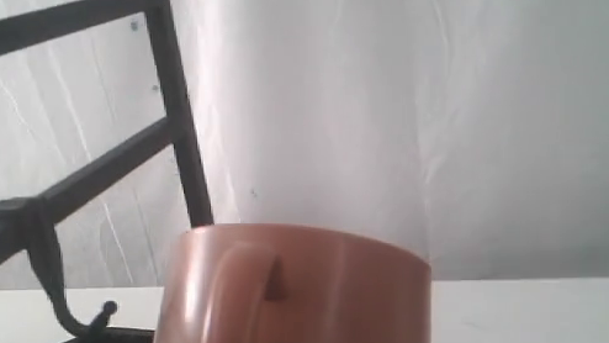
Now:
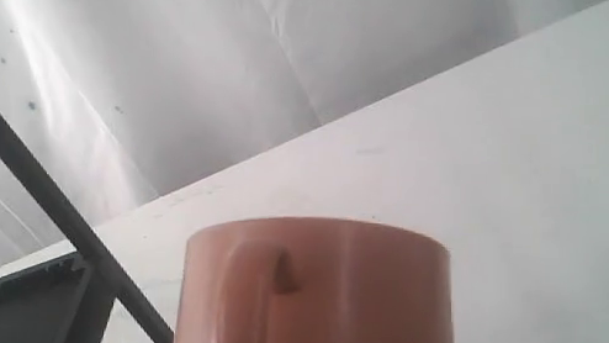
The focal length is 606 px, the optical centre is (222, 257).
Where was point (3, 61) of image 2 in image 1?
hidden
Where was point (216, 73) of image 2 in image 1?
[351, 190]
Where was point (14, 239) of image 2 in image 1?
[117, 283]
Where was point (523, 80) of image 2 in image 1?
out of view
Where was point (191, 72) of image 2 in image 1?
[328, 183]
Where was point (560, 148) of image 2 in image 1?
out of view
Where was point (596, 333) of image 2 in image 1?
out of view
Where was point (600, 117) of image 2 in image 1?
out of view
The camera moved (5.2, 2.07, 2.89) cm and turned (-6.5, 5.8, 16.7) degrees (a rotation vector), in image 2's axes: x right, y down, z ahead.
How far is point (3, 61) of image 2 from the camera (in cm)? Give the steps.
Same point in image 1: hidden, so can't triangulate
Estimated depth ≈ 77.9 cm
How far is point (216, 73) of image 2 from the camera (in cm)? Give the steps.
Same point in image 1: (351, 190)
Lens distortion: small
Without the rotation = (351, 190) rotated by (6.5, -5.8, -16.7) degrees = (256, 96)
Disparity in x = 256 − 216 = 40 px
Pixels from centre = 256 − 222 = 34 px
Depth = (focal length × move right − pixels from centre × move ahead) / disparity = (606 × 5.2 − 34 × 2.89) / 40 = (3151.2 − 98.26) / 40 = 3052.94 / 40 = 76.3 cm
